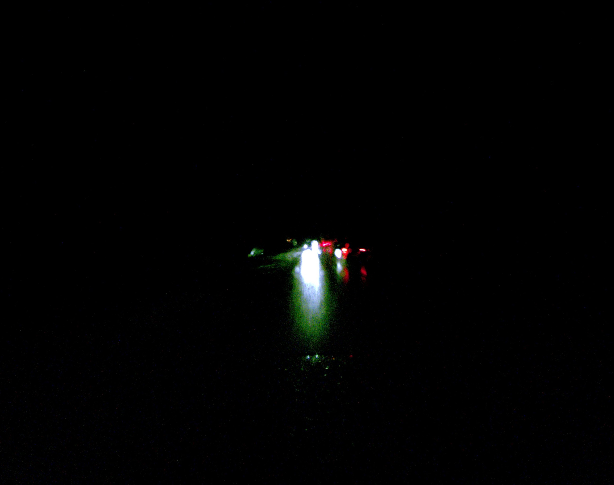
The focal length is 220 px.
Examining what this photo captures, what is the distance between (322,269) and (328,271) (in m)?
1.26

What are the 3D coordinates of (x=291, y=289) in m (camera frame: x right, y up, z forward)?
(-0.63, -1.64, 8.04)

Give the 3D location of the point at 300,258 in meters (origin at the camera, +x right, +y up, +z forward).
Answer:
(-0.87, -1.39, 22.85)

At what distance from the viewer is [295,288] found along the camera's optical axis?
26.6 feet

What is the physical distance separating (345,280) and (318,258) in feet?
38.6

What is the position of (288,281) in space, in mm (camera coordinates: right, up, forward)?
(-855, -1605, 9347)

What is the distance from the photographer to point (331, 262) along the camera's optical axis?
1713cm

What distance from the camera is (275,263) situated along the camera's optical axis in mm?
18071

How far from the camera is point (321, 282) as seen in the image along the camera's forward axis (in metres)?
9.06

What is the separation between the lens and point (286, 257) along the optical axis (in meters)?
23.6

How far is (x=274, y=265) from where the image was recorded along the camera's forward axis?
53.8 feet

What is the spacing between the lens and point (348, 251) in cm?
1430

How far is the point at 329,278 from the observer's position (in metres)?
9.84

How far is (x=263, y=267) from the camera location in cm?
1637
